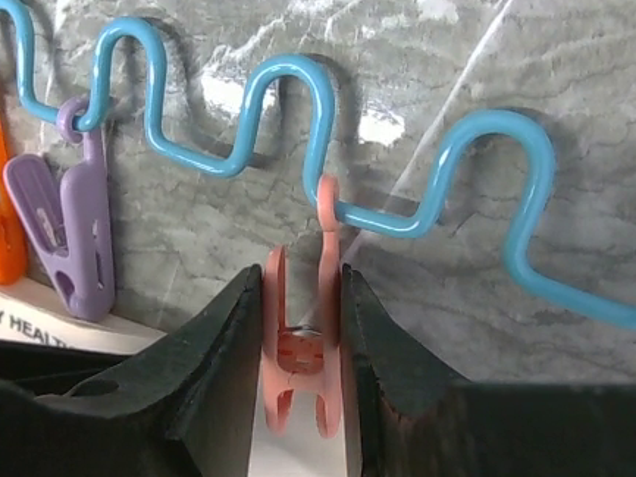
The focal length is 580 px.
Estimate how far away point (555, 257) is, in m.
0.128
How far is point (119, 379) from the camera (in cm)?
7.9
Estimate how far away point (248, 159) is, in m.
0.145
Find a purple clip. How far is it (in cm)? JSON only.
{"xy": [66, 215], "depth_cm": 17.7}
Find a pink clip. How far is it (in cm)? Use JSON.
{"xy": [298, 354], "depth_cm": 15.0}
